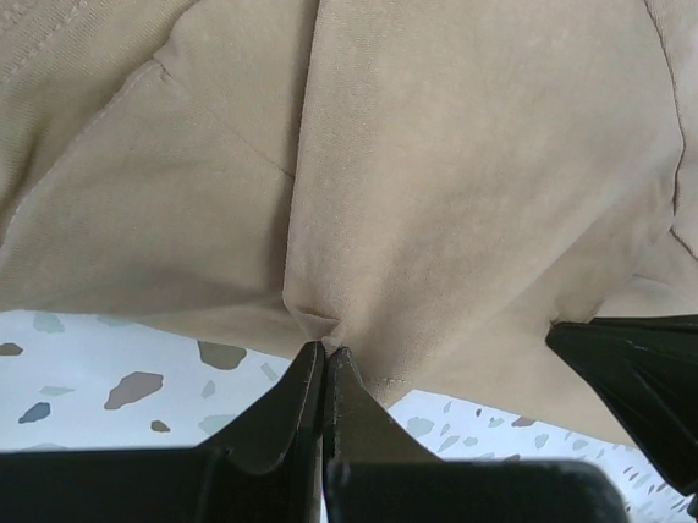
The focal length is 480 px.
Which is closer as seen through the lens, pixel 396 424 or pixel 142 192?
pixel 396 424

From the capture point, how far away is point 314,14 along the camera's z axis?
0.139 meters

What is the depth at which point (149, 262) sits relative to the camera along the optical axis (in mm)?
151

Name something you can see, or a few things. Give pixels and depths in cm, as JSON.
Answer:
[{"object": "tan shirt", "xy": [468, 160], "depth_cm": 18.0}]

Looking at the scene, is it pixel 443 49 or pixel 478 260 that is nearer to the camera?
pixel 443 49

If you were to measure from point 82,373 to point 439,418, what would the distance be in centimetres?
17.5

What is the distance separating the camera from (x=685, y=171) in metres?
0.243

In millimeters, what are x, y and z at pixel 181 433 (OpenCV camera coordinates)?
(-69, 70, 193)

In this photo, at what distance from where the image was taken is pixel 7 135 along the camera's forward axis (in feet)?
0.415

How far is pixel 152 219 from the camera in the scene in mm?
146

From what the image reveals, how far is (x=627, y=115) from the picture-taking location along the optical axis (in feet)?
0.673

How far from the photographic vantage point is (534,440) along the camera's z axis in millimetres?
307

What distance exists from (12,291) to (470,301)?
0.506 feet

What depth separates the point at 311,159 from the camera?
0.496 feet

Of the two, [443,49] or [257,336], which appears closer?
[443,49]

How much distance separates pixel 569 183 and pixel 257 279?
138 millimetres

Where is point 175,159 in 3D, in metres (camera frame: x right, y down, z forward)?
(-0.052, -0.030, 0.142)

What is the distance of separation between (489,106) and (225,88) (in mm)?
95
